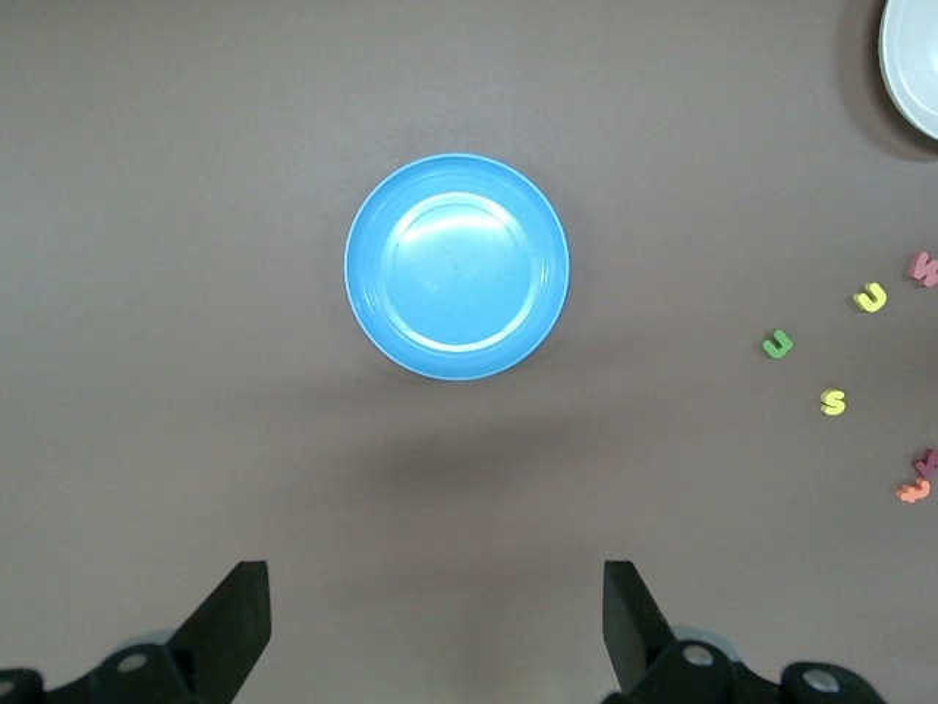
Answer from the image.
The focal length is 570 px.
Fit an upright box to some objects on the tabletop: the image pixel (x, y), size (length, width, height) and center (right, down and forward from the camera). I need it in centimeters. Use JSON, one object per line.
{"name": "blue plate", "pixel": [456, 266], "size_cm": [19.3, 19.2, 1.9], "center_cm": [-1.0, -7.3, 51.3]}

